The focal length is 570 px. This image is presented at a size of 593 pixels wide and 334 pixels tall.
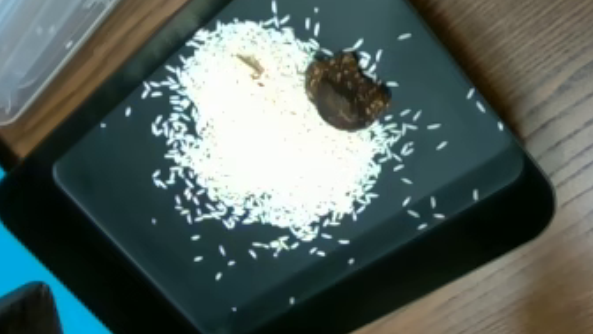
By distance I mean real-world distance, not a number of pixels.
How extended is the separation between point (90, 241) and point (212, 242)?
0.08 m

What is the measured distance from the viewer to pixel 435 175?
0.31m

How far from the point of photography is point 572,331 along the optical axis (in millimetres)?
334

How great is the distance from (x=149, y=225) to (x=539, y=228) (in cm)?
23.4

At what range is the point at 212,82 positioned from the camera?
315 millimetres

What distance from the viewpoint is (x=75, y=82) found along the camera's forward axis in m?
0.34

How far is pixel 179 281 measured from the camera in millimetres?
392

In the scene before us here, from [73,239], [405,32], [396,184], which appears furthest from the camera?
[73,239]

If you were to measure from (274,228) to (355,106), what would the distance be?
0.11 m

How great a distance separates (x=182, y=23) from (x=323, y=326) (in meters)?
0.19

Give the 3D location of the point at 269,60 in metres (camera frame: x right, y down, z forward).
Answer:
(-0.014, -0.056, 0.300)

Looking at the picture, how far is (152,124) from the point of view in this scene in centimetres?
33.9

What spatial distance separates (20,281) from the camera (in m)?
0.43

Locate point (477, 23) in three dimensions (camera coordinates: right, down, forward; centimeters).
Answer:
(8.8, -6.9, 26.6)

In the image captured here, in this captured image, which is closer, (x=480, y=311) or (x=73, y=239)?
(x=480, y=311)

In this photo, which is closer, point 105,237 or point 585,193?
point 585,193

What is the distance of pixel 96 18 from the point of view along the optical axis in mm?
315

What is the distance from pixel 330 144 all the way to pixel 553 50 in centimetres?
12.3

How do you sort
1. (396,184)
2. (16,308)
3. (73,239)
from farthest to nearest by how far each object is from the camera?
(73,239) > (396,184) > (16,308)

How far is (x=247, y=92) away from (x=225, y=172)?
2.13 inches

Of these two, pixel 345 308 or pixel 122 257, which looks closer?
pixel 345 308

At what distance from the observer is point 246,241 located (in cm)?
36.2

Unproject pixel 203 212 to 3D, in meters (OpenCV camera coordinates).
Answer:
(-0.056, 0.027, 0.360)
